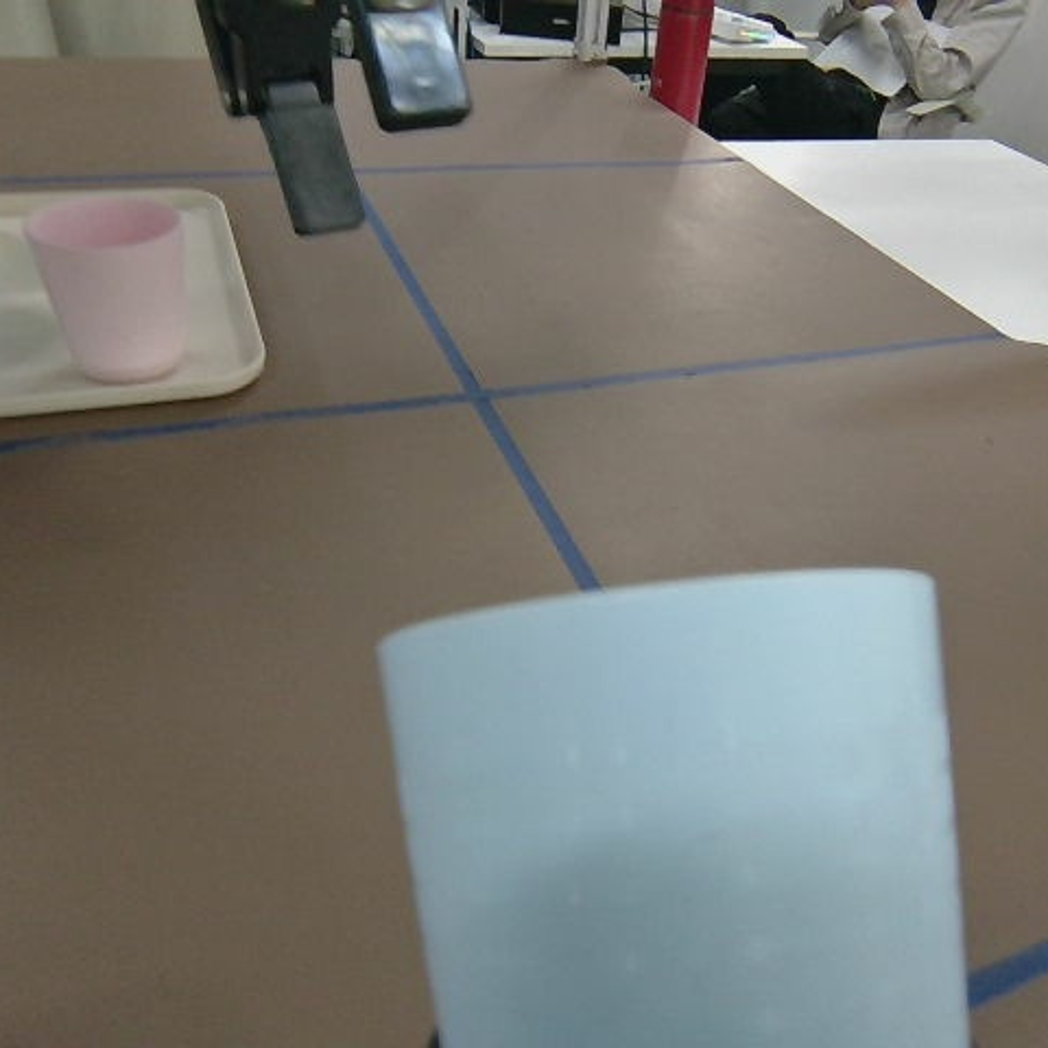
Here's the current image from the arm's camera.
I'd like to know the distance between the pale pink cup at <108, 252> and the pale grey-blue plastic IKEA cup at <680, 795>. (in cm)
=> around 50.5 centimeters
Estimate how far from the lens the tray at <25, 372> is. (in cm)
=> around 55.5 centimeters
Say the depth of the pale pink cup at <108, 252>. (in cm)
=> around 50.3 centimeters
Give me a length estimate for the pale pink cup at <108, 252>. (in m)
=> around 0.100 meters
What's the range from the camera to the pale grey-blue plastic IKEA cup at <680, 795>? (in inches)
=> around 3.9 inches
